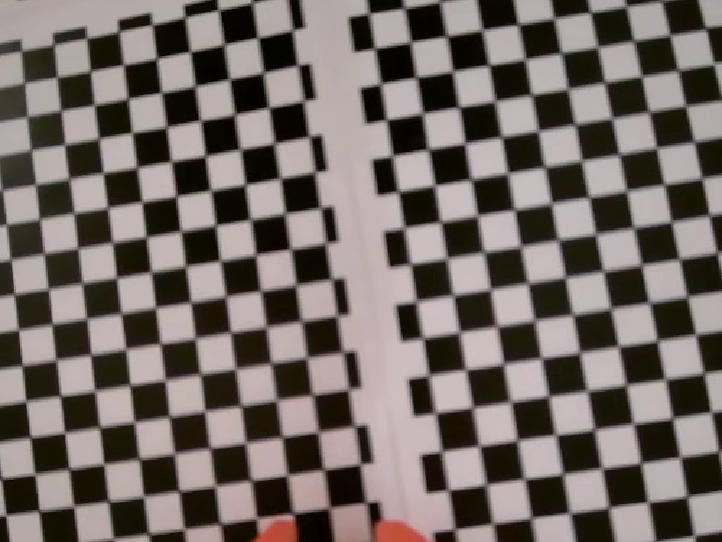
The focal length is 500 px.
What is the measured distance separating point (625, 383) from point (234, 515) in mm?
76

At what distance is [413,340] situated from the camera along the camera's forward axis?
9.2cm

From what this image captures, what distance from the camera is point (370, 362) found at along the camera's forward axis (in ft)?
0.301

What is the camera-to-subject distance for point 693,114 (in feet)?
0.308

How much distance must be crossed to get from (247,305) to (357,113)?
0.041 m

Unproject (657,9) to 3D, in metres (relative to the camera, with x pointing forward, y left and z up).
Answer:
(0.095, -0.055, 0.049)

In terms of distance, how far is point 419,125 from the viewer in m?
0.095

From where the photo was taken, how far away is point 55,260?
0.094 m

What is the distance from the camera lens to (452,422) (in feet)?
0.298

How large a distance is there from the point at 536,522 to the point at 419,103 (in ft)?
0.262

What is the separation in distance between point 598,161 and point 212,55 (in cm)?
7.4

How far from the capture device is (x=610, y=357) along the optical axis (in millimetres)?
91

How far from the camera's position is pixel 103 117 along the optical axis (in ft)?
0.315

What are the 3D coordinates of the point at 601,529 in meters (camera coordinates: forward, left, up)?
(0.089, -0.044, -0.047)

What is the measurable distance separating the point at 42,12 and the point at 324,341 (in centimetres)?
8.3

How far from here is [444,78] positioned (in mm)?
95

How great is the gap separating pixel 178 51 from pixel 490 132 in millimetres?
60

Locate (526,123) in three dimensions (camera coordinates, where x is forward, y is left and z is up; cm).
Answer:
(9.5, -3.1, 2.7)
